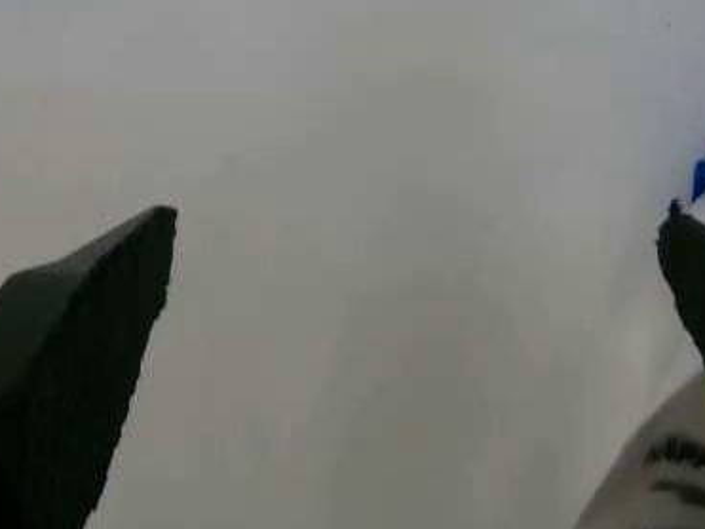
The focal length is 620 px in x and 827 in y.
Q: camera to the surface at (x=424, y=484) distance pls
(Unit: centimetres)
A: 53.7 centimetres
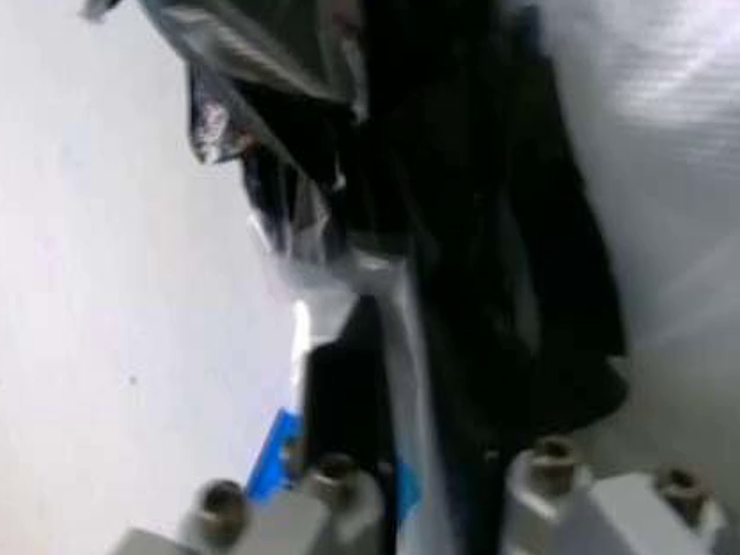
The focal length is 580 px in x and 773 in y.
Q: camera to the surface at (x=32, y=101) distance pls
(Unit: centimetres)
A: 19.0 centimetres
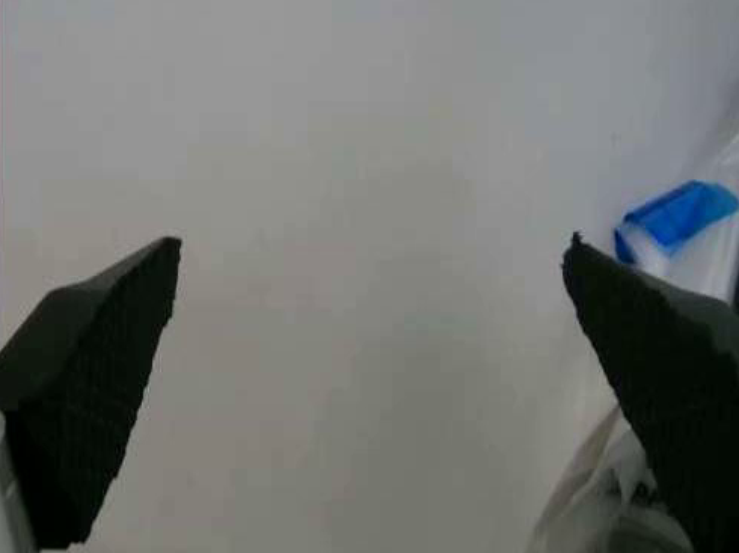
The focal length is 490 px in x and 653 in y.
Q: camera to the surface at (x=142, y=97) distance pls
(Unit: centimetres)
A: 51.0 centimetres
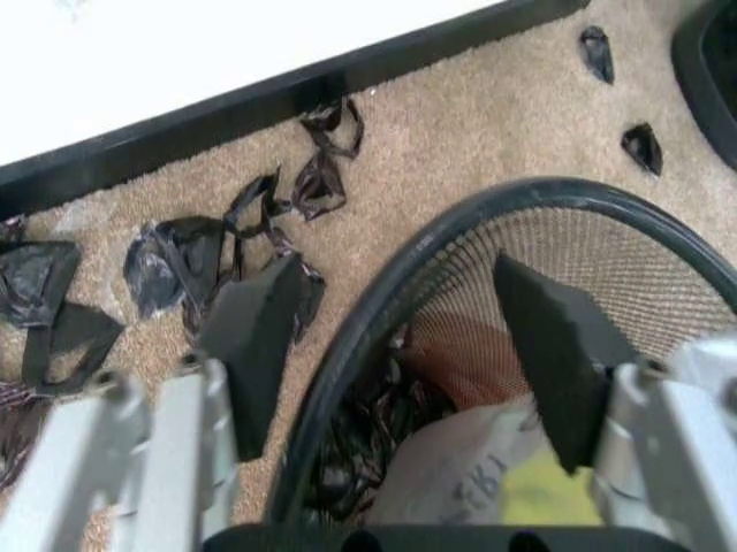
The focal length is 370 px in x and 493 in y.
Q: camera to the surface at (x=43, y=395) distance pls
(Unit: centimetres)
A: 29.4 centimetres
